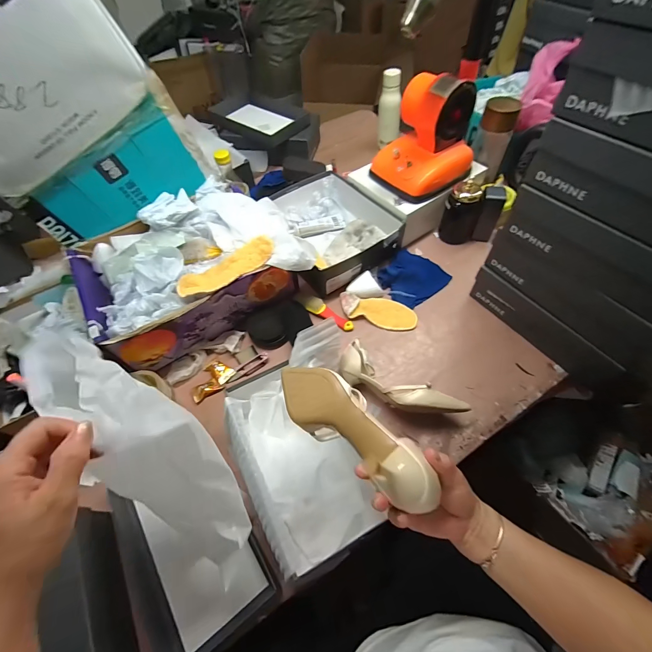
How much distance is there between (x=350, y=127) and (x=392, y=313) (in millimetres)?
856

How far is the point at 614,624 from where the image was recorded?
11.12 inches

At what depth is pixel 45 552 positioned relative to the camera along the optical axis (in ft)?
0.711

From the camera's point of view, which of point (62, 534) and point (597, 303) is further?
point (597, 303)

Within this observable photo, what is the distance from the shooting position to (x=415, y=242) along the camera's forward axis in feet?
2.851

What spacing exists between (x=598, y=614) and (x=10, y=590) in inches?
18.33

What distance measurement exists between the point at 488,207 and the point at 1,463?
34.63 inches

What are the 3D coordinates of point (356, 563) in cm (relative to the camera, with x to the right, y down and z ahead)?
(7.9, 62.0, 83.0)

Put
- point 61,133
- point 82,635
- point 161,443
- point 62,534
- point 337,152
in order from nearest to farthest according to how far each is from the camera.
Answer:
point 62,534
point 161,443
point 82,635
point 61,133
point 337,152

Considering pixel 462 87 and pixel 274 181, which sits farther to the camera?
pixel 274 181

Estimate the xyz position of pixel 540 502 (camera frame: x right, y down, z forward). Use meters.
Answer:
(0.506, 0.416, 0.750)

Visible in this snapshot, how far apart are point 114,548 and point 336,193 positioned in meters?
0.921

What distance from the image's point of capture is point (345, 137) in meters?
1.204

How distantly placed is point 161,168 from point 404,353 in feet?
2.199

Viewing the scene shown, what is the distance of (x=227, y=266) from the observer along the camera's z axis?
641mm

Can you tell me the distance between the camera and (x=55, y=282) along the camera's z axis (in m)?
0.695

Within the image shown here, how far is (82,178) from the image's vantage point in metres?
0.632

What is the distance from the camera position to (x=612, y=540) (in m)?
0.713

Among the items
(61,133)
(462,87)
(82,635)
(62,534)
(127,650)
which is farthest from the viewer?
(462,87)

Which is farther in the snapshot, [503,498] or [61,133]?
[503,498]

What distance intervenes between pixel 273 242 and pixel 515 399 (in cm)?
56.4

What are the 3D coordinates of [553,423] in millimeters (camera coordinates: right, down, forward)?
(622, 267, 869)

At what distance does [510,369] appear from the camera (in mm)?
643
